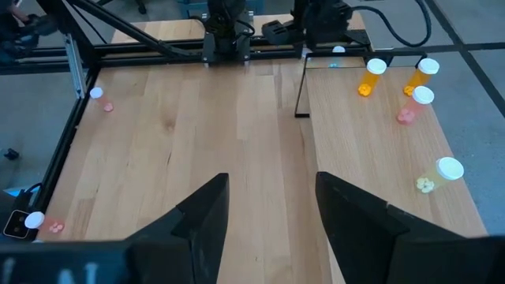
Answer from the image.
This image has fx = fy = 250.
(1) by how far is the shelf stand orange bottles at 371,77 above or below the gripper axis in the wrist cam image
Reply in plain English.
Solution: 0.9 centimeters up.
(2) fingertips to the shelf stand orange bottles at 371,77, forward component along the tool axis only? Reply in plain English.
Solution: Around 30.0 centimeters to go.
(3) left or right of the gripper, the shelf stand orange bottles at 371,77? Reply in plain English.
Solution: Should be right.
